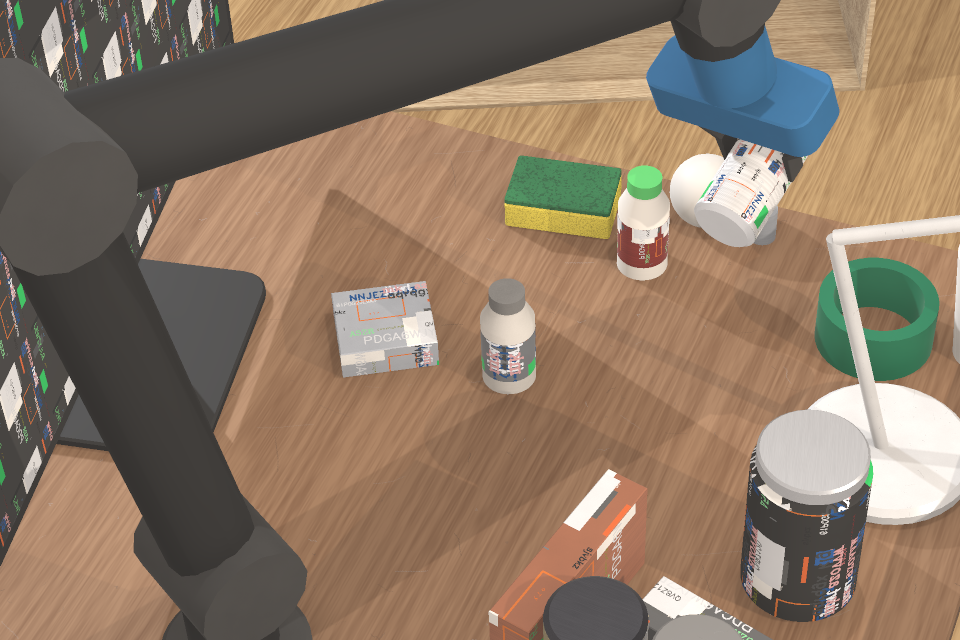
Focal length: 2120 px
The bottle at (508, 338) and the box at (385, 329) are 0.12 meters apart.
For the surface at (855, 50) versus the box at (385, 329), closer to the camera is the box at (385, 329).
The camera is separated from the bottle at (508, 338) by 1.74 meters.
